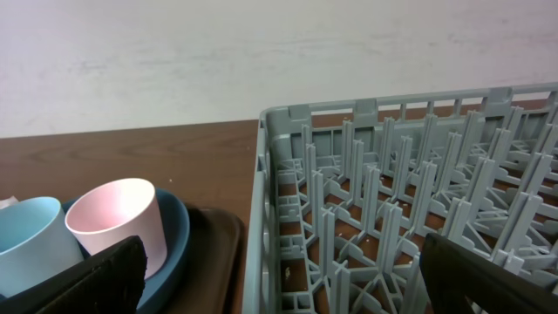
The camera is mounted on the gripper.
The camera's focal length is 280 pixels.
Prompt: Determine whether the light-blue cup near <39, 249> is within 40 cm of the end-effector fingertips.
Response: yes

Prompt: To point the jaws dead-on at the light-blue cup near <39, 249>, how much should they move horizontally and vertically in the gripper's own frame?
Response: left 19.6 cm, down 9.5 cm

